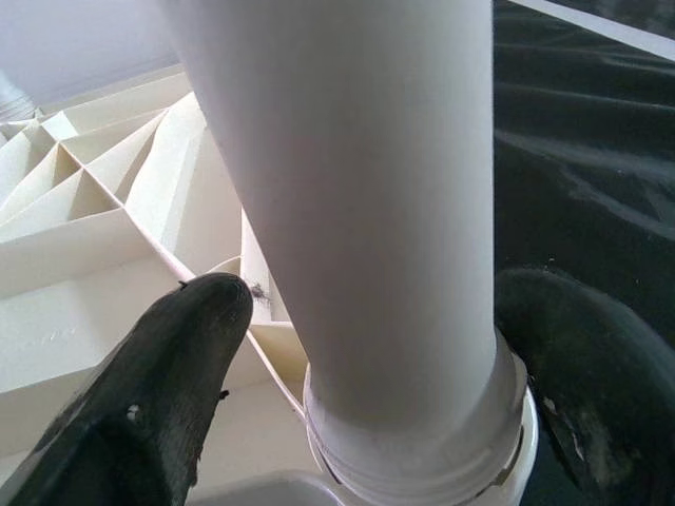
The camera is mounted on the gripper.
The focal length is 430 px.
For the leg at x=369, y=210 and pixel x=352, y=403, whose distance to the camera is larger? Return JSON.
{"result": "pixel x=352, y=403"}

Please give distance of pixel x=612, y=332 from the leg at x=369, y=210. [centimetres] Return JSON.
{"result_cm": 4.3}

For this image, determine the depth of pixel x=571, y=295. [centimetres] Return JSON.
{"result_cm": 7.3}

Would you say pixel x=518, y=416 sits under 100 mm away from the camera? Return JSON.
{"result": true}

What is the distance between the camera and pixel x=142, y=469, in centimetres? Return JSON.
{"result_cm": 6.0}

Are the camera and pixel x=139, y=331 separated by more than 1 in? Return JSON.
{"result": true}

